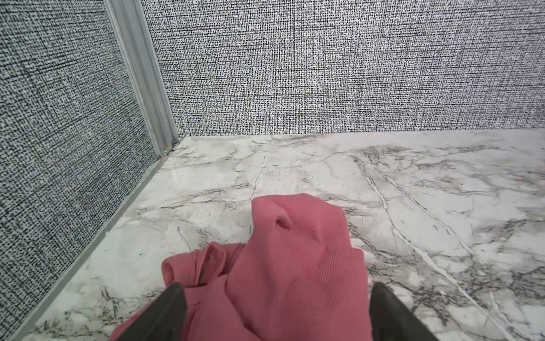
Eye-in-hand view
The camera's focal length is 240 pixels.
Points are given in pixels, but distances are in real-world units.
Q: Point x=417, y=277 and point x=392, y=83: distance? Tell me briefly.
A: 358 millimetres or so.
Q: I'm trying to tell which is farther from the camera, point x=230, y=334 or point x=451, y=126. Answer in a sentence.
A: Point x=451, y=126 is further away.
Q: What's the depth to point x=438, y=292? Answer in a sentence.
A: It's about 216 millimetres away.
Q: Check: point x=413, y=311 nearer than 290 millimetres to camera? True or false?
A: True.
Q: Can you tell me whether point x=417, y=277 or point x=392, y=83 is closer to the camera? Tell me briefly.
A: Point x=417, y=277, by the look of it.
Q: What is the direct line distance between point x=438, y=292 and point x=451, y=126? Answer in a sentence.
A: My estimate is 398 millimetres.
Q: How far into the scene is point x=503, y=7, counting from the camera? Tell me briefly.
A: Maybe 385 millimetres.
